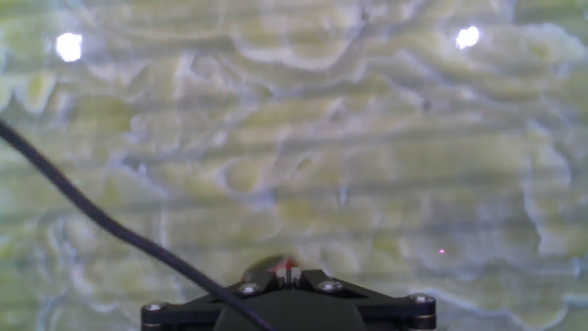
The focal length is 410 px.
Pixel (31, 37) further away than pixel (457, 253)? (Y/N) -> N
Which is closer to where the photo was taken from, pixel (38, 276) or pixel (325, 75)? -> Pixel (325, 75)
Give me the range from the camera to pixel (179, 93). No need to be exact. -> 0.30 metres
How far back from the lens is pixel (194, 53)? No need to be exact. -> 0.29 metres
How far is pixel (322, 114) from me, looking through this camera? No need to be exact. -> 0.30 metres
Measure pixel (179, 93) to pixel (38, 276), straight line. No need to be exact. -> 0.21 metres
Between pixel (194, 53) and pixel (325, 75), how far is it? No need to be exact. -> 0.09 metres
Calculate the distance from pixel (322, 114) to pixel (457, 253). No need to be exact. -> 0.16 metres
